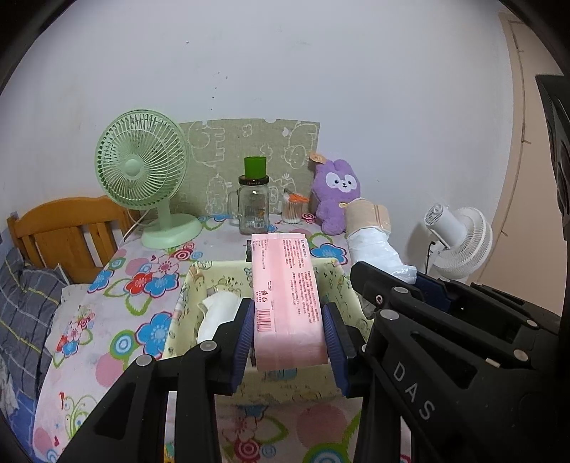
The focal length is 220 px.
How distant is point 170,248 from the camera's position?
0.469 metres

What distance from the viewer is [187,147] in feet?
1.195

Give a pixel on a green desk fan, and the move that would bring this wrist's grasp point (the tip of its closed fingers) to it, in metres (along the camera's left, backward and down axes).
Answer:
(143, 171), offset (0.274, -0.202, -0.182)

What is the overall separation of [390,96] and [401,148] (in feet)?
0.596

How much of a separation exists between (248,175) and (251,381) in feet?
1.397

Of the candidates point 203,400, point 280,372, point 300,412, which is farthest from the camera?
point 300,412

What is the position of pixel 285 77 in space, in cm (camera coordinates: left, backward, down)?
(0.6, -46.1, -46.4)

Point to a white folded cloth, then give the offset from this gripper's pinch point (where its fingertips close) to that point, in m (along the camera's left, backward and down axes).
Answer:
(217, 312), offset (0.083, -0.114, 0.041)

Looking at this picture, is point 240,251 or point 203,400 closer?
point 203,400

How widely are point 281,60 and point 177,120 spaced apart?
329 millimetres

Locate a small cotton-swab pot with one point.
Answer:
[294, 210]

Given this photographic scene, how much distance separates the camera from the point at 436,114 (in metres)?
0.546

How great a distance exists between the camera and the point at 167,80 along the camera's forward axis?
40.2 cm

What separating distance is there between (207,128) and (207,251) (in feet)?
1.120

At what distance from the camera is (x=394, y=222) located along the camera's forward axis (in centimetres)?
75.8

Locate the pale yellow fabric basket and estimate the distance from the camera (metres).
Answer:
(185, 303), 0.215 metres

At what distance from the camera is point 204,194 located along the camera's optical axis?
1.983 ft

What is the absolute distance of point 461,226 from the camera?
0.590m

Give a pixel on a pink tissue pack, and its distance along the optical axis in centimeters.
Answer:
(287,296), 12.4 centimeters

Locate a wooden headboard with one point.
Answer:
[68,228]

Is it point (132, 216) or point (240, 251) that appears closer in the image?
point (240, 251)

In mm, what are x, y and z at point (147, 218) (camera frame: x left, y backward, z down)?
(444, -592, -95)

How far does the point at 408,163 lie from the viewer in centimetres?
64.2
